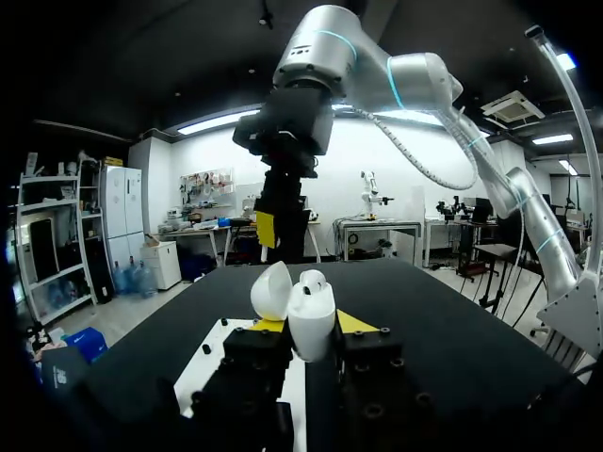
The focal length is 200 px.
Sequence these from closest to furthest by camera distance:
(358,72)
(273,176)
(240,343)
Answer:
1. (240,343)
2. (273,176)
3. (358,72)

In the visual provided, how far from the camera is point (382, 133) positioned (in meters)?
2.93

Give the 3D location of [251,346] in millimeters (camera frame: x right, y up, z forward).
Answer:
(-29, -49, 76)

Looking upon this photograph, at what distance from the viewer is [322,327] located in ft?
0.33

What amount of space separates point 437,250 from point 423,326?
3.54m

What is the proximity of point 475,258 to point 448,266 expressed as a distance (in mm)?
712

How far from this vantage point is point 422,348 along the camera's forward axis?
0.736ft

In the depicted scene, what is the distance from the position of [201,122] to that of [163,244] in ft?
6.35

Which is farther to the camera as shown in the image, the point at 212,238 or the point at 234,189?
the point at 234,189

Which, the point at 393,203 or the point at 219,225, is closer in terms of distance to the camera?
the point at 219,225

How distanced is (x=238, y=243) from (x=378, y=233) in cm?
215.7

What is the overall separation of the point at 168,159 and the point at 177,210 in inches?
44.60

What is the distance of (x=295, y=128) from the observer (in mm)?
168

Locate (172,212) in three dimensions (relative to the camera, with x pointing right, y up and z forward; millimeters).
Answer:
(-2553, 445, 2887)

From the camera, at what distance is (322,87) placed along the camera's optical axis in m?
0.18

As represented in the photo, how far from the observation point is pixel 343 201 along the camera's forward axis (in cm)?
305.0

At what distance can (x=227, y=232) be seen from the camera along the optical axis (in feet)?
9.35

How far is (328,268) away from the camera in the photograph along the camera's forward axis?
63.7 centimetres

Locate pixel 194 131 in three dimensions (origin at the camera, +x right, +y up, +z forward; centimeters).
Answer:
(-206.5, 181.2, 258.9)

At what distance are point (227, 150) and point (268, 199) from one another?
3475 mm

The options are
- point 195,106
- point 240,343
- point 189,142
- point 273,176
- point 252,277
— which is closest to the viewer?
point 240,343

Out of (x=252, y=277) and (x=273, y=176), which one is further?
(x=252, y=277)

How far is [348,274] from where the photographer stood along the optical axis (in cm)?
57.0
